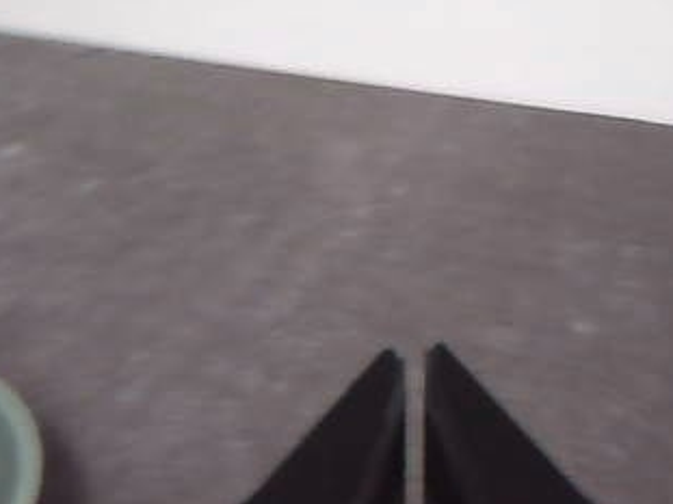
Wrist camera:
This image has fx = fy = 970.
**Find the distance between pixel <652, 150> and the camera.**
Around 26.9 in.

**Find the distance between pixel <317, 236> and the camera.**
Around 23.2 in.

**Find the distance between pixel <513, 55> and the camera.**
Around 28.8 in.

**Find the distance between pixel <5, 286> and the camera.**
Around 21.7 in.

